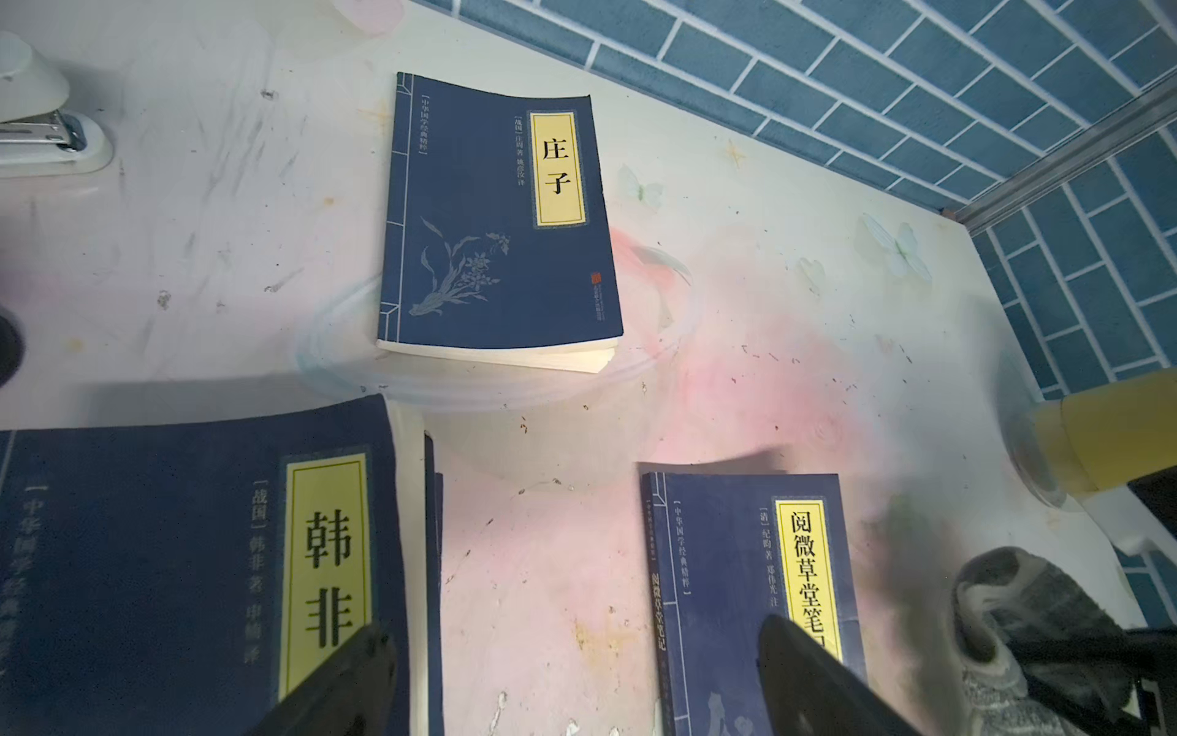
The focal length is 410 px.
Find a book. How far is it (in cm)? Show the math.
Position in the image: (500, 277)
Edge pixels: (387, 214), (608, 231)
Span in the image = sqrt((608 - 387)^2 + (231 - 214)^2) = 222 px
True span: about 12.7 cm
Distance from the camera = focal length * true span / span in the image = 410 * 12.7 / 222 = 23.5 cm
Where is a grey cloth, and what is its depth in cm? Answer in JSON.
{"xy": [1019, 601], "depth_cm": 26.6}
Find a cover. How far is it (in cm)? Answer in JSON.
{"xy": [202, 548], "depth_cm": 12.3}
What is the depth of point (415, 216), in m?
0.237
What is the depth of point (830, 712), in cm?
6.7
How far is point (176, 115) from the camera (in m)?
0.213
